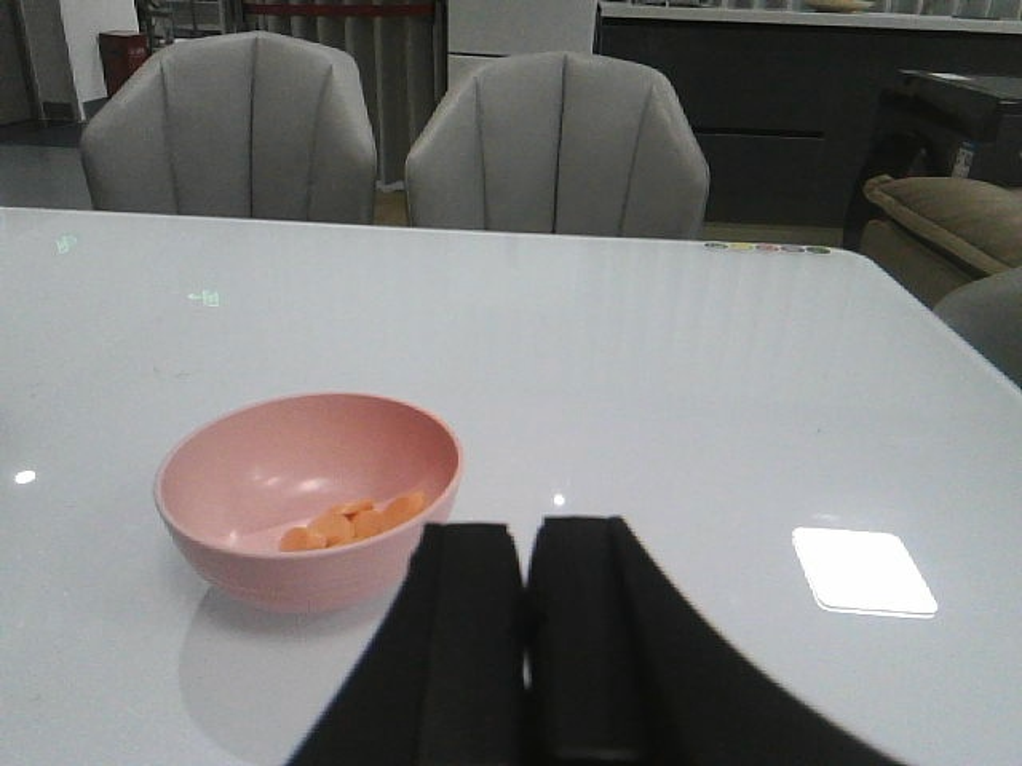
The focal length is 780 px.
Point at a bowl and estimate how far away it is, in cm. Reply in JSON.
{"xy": [272, 463], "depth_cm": 37.8}
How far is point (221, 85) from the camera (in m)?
1.320
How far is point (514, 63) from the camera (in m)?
1.291
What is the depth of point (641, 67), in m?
1.277
